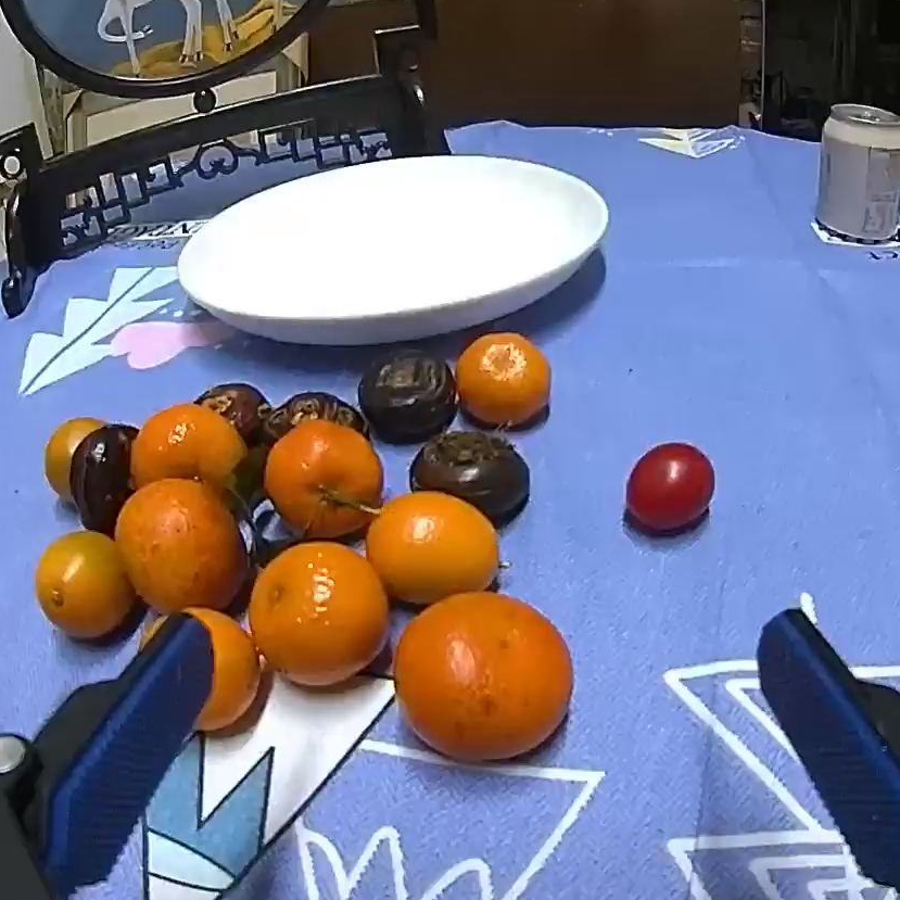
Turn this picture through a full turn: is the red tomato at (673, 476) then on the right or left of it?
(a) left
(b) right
b
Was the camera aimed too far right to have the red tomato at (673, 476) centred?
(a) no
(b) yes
a
